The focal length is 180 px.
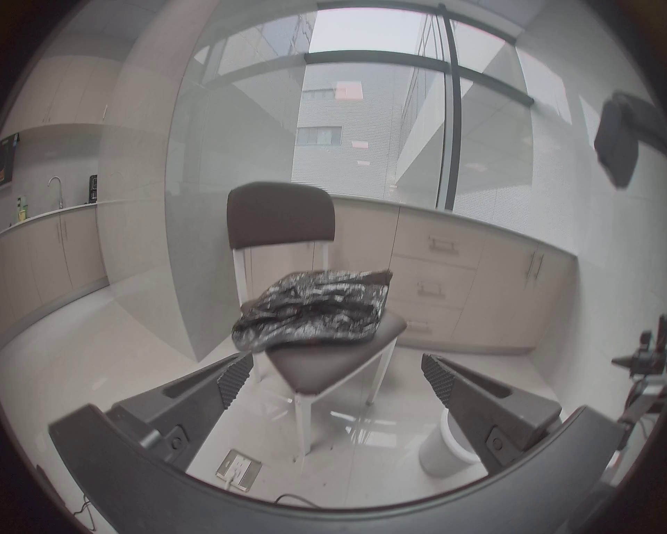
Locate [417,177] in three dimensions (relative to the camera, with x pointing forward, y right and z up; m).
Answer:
(1.112, 0.593, 0.635)

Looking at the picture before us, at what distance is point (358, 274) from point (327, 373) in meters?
0.363

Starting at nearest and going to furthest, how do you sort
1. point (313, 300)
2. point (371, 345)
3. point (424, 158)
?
point (371, 345), point (313, 300), point (424, 158)

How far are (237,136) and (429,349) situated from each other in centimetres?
158.6

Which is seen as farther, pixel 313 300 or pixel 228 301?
pixel 228 301

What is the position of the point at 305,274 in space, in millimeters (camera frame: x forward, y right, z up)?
(641, -99, -24)

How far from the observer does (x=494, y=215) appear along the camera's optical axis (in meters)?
1.007

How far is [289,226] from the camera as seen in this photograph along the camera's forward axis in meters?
0.565

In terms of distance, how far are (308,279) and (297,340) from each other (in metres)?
0.270

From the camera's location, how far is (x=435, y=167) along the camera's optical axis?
3.469 feet

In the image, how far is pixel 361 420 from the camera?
570mm

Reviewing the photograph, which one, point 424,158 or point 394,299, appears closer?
point 394,299

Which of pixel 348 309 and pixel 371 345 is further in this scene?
pixel 348 309

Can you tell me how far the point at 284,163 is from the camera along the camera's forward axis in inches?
46.65

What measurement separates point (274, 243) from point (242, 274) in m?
0.138

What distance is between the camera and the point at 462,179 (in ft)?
3.307

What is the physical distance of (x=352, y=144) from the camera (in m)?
1.174

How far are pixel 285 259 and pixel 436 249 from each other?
758 mm

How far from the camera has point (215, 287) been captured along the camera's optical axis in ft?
2.565

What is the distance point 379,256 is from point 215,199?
792mm

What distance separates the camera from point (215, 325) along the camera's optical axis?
80.2 centimetres

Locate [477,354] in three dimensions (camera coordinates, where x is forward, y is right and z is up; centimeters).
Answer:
(91.3, 95.7, -57.6)

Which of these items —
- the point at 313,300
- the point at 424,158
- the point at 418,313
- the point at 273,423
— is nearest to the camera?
the point at 313,300
